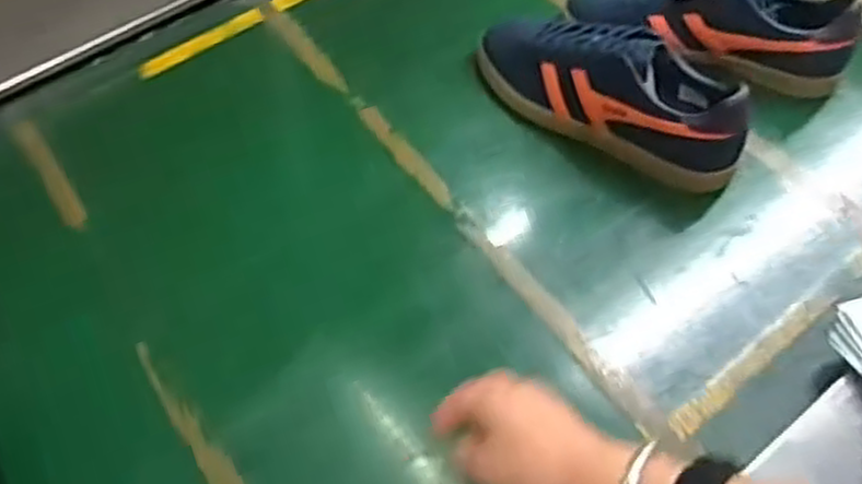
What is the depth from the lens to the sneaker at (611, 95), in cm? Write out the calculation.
Edges: (485, 32), (743, 151)
True size parallel to the image plane ≈ 28.4 cm
Size in the image = √((743 − 485)² + (151 − 32)²) = 284 px
Focal length ≈ 810 px
Distance = focal length × true size ÷ size in the image = 810 × 28.4 ÷ 284 = 81.0 cm
